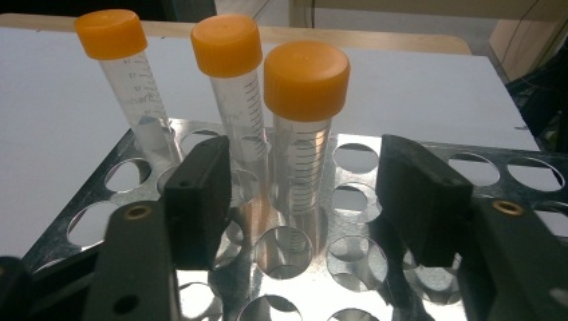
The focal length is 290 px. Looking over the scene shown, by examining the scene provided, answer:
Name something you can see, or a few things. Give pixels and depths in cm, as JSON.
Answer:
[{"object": "rack", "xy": [366, 179], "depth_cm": 10.7}]

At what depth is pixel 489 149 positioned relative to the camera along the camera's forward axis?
10.9 centimetres

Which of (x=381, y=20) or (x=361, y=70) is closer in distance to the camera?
(x=361, y=70)

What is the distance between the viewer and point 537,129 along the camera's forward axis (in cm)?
120.4

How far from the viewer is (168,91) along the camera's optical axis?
0.983ft

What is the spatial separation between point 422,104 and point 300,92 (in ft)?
0.790

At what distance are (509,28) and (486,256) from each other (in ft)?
6.449

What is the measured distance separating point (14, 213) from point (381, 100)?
0.303m

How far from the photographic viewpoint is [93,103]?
0.953 feet

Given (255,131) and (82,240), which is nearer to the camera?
(255,131)

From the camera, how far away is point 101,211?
0.198m

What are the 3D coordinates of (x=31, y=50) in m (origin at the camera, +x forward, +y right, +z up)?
(0.380, -0.331, 0.145)

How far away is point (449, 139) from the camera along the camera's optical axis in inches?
9.27

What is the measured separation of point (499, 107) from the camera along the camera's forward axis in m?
0.263

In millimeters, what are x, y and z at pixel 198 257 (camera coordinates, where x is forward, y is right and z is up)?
(76, -22, -25)

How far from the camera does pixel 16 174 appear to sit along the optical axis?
22.5 centimetres

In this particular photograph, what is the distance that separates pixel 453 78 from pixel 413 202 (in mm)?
281

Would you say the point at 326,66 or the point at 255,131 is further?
the point at 255,131
